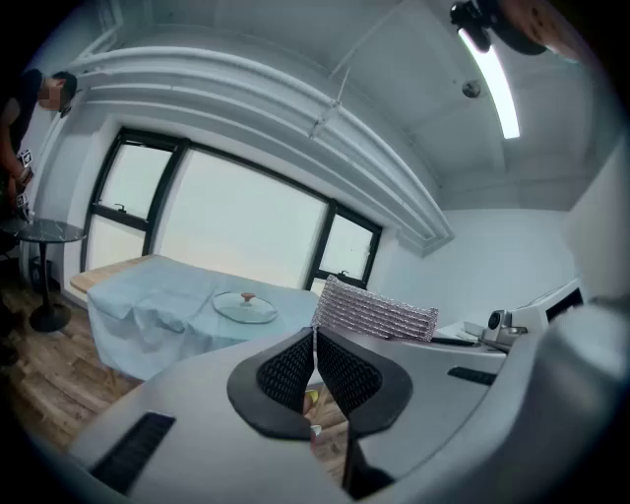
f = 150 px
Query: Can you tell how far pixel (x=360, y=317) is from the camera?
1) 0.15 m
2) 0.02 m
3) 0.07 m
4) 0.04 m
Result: 1
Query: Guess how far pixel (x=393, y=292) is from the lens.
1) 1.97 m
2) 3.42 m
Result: 1
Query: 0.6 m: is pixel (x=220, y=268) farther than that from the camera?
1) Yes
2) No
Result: 1
